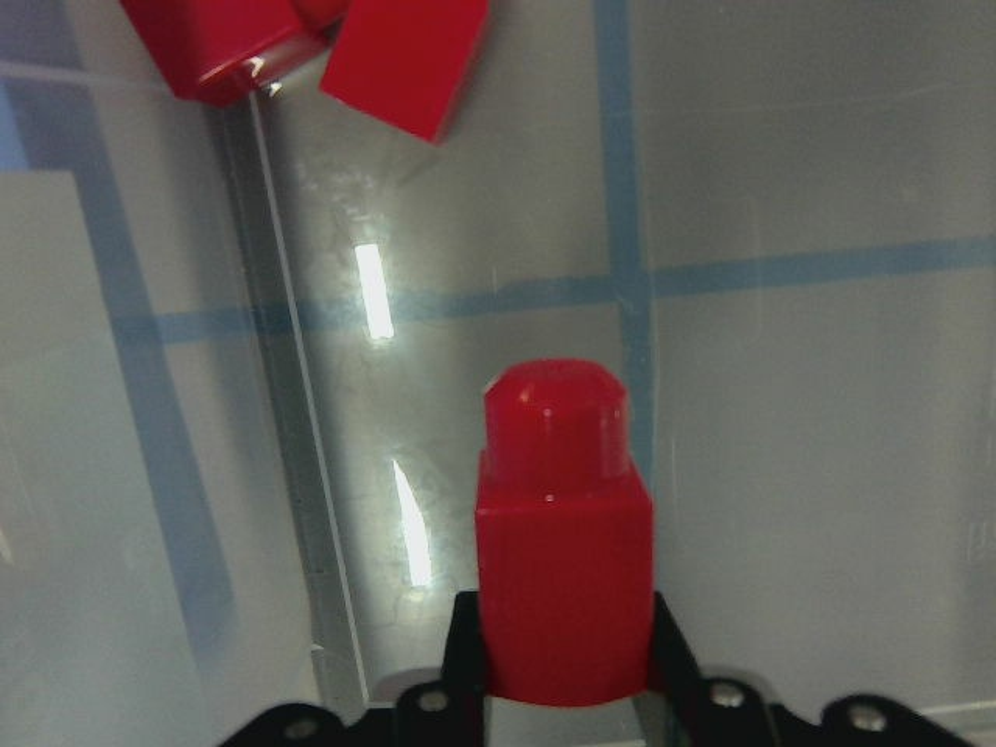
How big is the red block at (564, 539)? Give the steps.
Physical size: about 6.3 cm
Endpoints: (564, 360), (564, 705)
Size in the image = 705 - 360 = 345 px
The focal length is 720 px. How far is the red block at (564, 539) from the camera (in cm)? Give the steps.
Distance from the camera = focal length * physical size / size in the image = 720 * 6.3 / 345 = 13.1 cm
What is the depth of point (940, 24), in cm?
21.2
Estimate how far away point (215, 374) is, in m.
0.210
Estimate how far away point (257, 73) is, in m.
0.194
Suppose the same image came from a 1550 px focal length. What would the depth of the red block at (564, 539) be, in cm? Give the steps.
Distance from the camera = focal length * physical size / size in the image = 1550 * 6.3 / 345 = 28.3 cm
